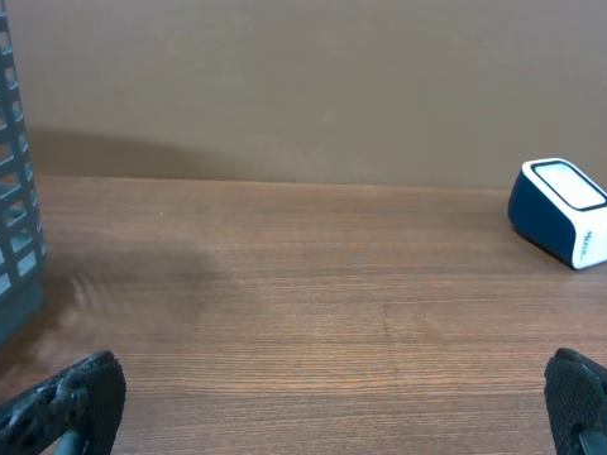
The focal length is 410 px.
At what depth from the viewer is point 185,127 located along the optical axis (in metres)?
0.600

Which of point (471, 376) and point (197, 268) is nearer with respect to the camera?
point (471, 376)

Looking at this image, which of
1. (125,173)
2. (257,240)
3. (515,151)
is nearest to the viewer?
(257,240)

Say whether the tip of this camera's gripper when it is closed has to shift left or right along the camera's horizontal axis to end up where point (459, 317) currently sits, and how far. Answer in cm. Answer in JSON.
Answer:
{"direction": "right", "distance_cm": 13.7}

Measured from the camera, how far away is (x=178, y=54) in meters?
0.553

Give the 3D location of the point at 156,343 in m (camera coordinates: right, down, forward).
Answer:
(-0.116, 0.092, 0.336)

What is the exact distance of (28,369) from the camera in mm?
313

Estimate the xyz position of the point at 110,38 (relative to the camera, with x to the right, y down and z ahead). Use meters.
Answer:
(-0.246, -0.243, 0.546)

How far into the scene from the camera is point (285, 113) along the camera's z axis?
1.922ft

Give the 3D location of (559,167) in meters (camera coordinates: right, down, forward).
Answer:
(0.315, -0.074, 0.478)

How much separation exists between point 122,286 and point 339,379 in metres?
0.228

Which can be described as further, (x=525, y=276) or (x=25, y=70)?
(x=25, y=70)

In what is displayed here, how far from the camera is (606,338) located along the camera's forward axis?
0.345 m

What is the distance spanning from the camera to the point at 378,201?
1.903ft

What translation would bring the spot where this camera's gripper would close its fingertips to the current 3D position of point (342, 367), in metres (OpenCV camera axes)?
(0.023, 0.074, 0.221)

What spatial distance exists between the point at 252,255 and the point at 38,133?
39.5 cm

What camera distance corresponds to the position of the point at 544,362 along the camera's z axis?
320 millimetres

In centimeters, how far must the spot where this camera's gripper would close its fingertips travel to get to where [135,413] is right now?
23.8

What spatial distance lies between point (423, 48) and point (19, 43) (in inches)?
20.56

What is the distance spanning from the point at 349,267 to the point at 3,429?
14.98 inches

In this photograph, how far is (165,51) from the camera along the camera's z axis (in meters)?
0.551

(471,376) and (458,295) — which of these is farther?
(458,295)

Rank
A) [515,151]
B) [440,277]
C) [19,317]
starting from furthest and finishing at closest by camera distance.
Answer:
[515,151]
[440,277]
[19,317]

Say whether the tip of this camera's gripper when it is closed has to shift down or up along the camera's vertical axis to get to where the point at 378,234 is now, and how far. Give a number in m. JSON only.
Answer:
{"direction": "up", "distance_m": 0.025}

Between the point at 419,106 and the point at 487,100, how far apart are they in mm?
98

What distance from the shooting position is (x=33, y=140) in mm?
617

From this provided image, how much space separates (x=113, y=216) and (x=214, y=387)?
306 mm
